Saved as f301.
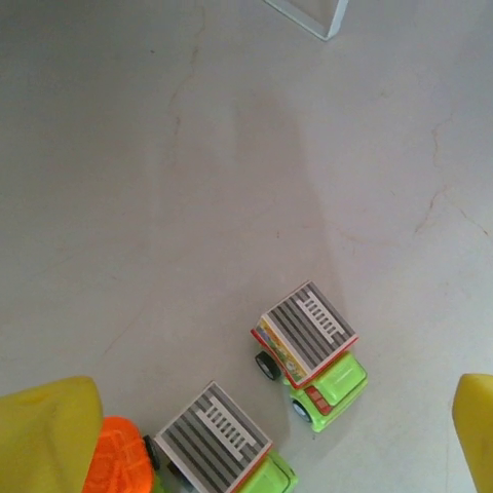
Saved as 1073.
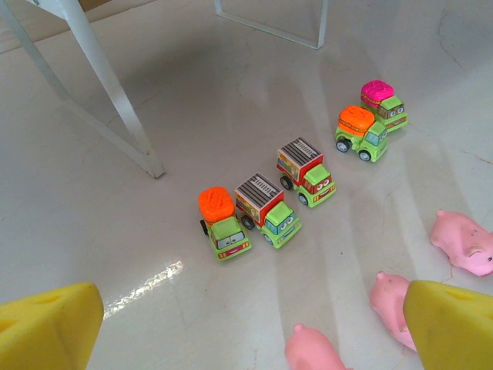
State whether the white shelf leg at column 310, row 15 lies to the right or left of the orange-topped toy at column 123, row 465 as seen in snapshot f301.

right

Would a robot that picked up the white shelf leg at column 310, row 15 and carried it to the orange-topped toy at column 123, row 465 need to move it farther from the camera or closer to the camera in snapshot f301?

closer

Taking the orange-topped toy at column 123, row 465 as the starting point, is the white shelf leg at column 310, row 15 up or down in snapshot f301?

up

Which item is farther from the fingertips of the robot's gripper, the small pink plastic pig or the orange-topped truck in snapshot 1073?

small pink plastic pig

